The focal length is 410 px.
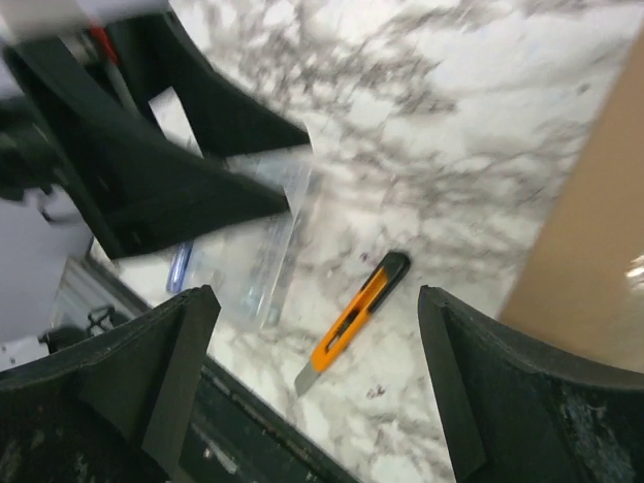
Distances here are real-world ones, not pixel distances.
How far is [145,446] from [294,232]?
386 millimetres

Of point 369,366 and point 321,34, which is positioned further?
point 321,34

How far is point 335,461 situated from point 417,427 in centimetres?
10.3

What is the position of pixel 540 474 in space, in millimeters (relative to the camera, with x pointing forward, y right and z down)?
(71, 39, 42)

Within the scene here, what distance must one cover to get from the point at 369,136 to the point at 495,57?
141 millimetres

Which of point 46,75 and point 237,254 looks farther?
point 237,254

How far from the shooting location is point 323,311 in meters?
0.449

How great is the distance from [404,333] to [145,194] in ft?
0.943

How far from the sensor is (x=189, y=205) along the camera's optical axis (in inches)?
7.48

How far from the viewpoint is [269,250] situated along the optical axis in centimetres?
49.6

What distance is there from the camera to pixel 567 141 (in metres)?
0.335

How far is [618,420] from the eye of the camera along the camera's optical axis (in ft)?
0.168

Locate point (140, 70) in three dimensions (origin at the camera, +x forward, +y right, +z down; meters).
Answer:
(0.231, -0.103, -0.097)

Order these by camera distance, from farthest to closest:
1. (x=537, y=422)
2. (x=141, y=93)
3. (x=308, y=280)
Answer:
(x=308, y=280) > (x=141, y=93) > (x=537, y=422)

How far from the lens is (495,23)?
378 millimetres

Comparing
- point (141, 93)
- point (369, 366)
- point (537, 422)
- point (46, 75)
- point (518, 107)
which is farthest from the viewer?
point (369, 366)

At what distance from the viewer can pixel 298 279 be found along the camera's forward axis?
472 millimetres

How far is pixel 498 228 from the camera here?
35.7 centimetres

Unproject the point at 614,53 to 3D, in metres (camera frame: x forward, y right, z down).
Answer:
(0.323, 0.238, -0.153)

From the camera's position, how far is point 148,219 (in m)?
0.192

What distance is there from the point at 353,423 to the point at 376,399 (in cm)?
3.8

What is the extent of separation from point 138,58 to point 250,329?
0.348m

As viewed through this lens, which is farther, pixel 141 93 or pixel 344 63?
pixel 344 63
